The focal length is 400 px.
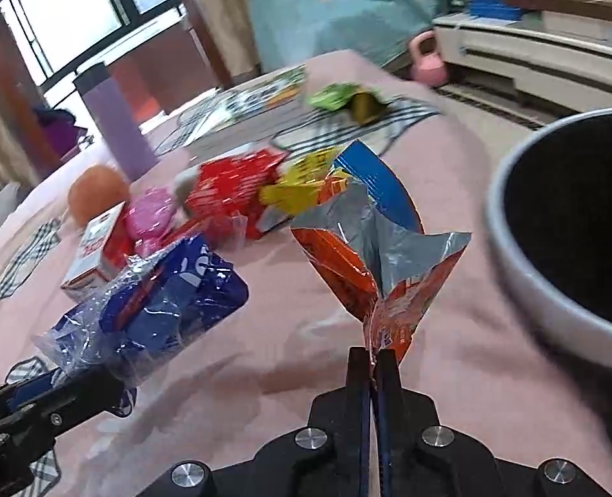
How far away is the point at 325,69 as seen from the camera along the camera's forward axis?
23.09 inches

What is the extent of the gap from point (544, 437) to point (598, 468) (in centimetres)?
2.7

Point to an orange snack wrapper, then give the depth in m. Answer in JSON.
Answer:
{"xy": [384, 265], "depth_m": 0.111}

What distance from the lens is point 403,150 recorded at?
306mm

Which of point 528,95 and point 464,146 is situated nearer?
point 464,146

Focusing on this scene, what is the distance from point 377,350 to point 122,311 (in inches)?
3.93

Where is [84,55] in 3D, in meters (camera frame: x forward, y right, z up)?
(3.206, -2.306, 1.904)

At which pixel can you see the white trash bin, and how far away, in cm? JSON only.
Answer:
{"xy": [539, 278], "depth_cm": 13.8}

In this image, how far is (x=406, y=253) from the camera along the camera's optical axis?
0.11 m

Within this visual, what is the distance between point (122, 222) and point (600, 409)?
342 millimetres

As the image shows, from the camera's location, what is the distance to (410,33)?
1.51 meters

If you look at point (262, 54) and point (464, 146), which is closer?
point (464, 146)

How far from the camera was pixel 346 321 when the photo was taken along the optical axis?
205 mm

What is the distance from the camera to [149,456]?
0.611ft

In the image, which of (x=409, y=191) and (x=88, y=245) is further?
(x=88, y=245)

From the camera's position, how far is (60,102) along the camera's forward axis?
3284 mm

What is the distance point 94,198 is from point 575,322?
0.53 metres

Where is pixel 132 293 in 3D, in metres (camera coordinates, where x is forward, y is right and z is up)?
(0.148, -0.070, -0.017)

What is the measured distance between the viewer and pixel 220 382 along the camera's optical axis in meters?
0.21
